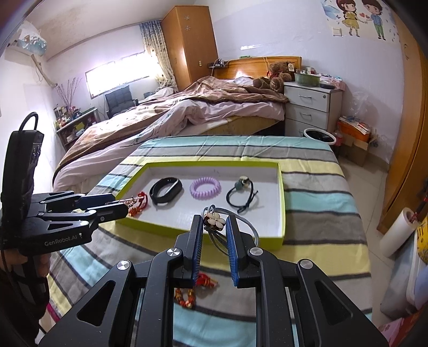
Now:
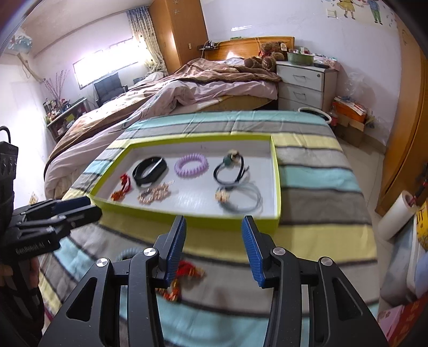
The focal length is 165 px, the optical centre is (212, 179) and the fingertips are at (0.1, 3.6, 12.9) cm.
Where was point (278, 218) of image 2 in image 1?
[282, 237]
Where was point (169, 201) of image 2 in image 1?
[185, 220]
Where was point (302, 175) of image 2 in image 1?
[305, 199]
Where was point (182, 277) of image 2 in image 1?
[197, 287]
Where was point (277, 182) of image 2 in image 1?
[282, 206]
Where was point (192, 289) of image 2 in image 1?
[206, 297]
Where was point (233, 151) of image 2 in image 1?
[244, 177]
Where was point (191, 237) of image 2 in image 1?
[206, 253]
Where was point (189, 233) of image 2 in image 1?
[204, 247]
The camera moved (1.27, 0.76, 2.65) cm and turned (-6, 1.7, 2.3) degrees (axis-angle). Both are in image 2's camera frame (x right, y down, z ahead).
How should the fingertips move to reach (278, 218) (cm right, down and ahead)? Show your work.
Same point in image 1: (282, 237)
Lens distortion: too large to triangulate
Estimated depth ≈ 14.0 cm
Right of the camera ≈ 6.0 cm
Down from the camera ≈ 3.6 cm
Offset = (right, down, depth) - fingertips = (6.0, 3.6, 14.0) - (0.1, 3.6, 12.9) = (5.9, 0.0, 1.1) cm
Between the fingers? no
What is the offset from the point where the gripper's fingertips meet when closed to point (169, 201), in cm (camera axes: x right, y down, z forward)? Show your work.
Same point in image 1: (185, 220)
Lens distortion: small
Without the rotation = (185, 220) rotated by (6, -1.7, -2.3) degrees = (182, 203)
Shift in x = 182 - 169 = 13 px
Pixels from centre = 182 - 212 = -30 px
Depth = (focal length × move right - pixels from centre × move ahead) / shift = (165 × 1.27 - (-30) × 2.65) / 13 = (209.55 - (-79.5)) / 13 = 289.05 / 13 = 22.2 cm
Right of the camera ≈ -6.1 cm
Down from the camera ≈ 3.1 cm
Offset = (right, down, depth) - fingertips = (-6.1, 3.1, 22.2) - (0.1, 3.6, 12.9) = (-6.2, -0.5, 9.3) cm
Between the fingers? no
